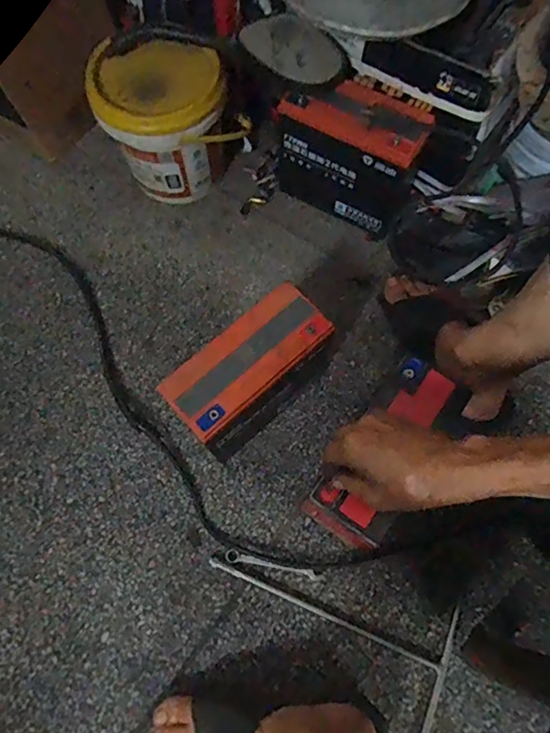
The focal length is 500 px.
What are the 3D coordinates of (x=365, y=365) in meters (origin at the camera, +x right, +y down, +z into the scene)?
(0.124, -0.001, 0.690)

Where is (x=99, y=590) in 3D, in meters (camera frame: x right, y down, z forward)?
(-0.210, 0.267, 0.598)

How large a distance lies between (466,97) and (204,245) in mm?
396

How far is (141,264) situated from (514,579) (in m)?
0.66

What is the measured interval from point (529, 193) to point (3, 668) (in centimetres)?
88.4

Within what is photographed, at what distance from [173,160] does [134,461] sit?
0.42 meters

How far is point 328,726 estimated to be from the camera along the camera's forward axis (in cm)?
47.6

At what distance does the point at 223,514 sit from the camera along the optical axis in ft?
2.05

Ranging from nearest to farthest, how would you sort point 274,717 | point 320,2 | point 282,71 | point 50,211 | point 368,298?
point 274,717 < point 320,2 < point 282,71 < point 368,298 < point 50,211

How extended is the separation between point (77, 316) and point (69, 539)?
30.3 cm

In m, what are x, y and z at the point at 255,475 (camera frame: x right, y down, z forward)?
(-0.025, 0.139, 0.641)

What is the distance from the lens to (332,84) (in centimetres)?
62.4

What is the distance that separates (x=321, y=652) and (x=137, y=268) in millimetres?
568

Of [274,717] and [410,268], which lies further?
[410,268]

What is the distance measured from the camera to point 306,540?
61.5 centimetres

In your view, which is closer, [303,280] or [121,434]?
[121,434]

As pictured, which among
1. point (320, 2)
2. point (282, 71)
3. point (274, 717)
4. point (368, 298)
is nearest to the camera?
point (274, 717)

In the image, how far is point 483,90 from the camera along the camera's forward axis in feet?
1.91

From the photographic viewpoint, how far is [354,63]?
63.6 cm

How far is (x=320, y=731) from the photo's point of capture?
0.47 meters

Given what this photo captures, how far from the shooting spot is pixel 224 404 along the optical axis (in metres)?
0.50

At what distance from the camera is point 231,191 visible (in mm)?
781
